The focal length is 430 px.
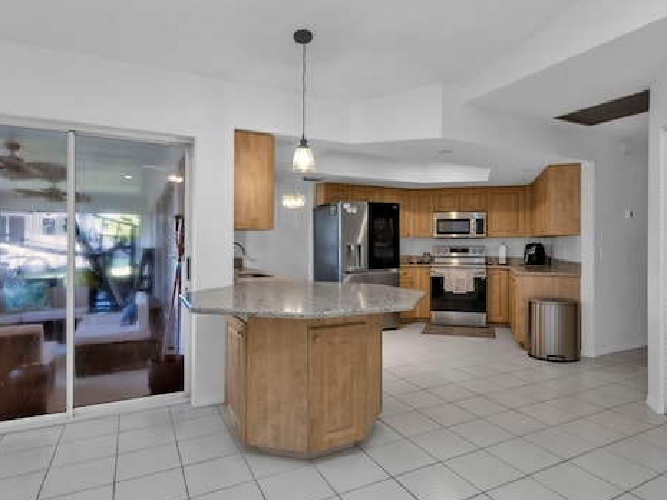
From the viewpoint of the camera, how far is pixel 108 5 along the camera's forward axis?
2.47 m

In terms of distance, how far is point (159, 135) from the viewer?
339 cm

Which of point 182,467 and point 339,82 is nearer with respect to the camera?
point 182,467

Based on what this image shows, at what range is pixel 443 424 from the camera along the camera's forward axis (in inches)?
115

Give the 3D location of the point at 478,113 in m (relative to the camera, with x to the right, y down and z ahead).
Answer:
(1.32, -1.24, 3.81)

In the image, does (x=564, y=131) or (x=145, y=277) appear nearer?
(x=145, y=277)

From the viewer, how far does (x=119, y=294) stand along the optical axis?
341 centimetres

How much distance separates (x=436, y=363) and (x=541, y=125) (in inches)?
105

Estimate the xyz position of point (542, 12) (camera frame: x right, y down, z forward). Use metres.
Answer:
(1.26, -1.43, 2.51)

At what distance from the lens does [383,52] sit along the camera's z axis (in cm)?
302

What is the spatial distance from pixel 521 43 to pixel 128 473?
3625 millimetres

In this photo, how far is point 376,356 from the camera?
2750 millimetres

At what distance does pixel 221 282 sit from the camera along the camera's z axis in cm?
350

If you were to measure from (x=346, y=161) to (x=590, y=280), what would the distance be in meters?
3.24

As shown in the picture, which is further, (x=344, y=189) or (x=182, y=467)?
(x=344, y=189)

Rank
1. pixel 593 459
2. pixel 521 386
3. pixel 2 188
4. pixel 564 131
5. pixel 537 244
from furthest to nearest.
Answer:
pixel 537 244 → pixel 564 131 → pixel 521 386 → pixel 2 188 → pixel 593 459

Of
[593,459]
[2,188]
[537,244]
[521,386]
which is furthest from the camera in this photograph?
[537,244]

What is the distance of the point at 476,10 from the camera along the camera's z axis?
8.17 ft

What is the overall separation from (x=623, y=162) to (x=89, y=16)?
5327 mm

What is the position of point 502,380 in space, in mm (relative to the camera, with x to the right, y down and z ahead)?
(1556, 1197, 3855)

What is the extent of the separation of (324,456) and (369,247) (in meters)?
3.83

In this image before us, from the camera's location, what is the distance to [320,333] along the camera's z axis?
242cm

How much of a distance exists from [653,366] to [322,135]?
10.7 feet
